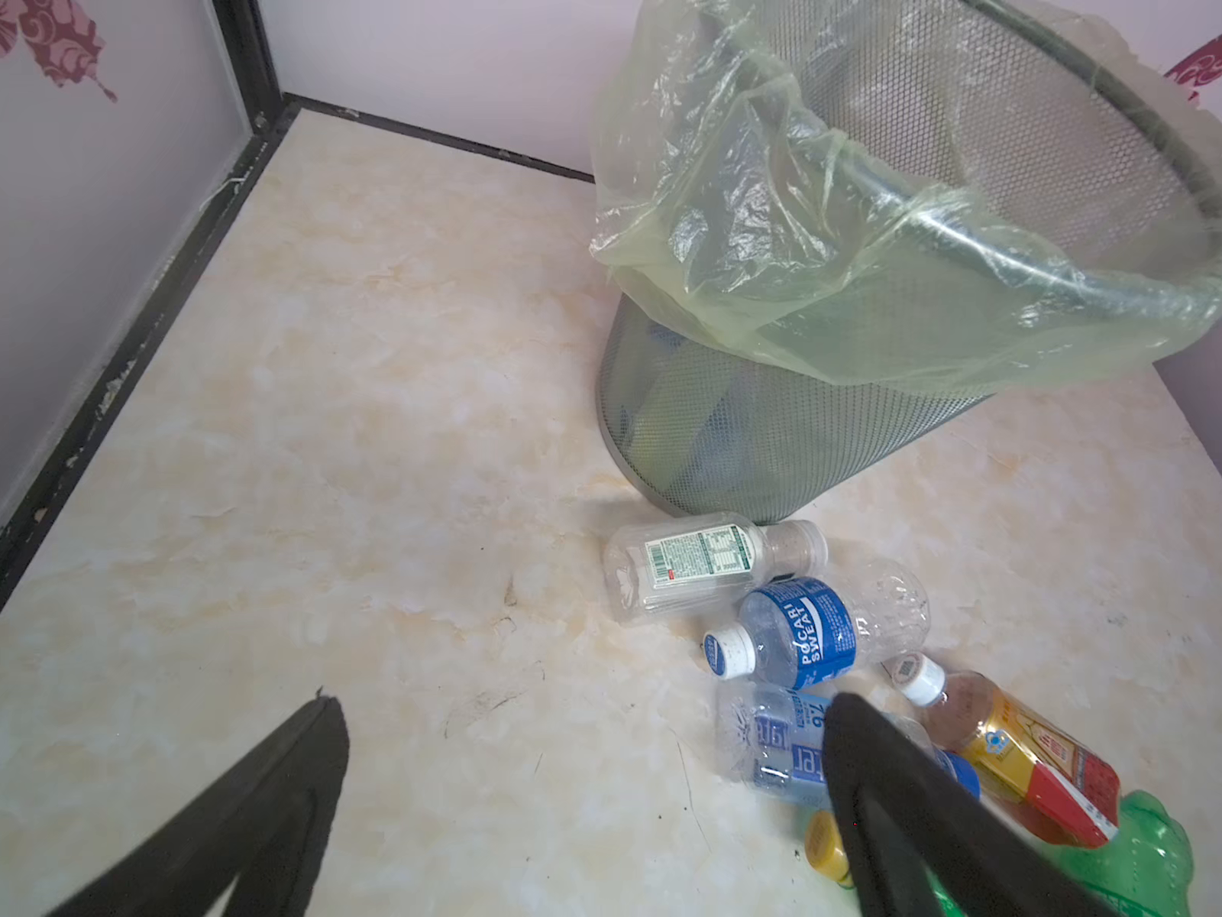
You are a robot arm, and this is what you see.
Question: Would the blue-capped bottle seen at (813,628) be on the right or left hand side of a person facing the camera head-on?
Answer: left

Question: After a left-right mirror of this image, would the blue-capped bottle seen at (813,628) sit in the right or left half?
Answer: left

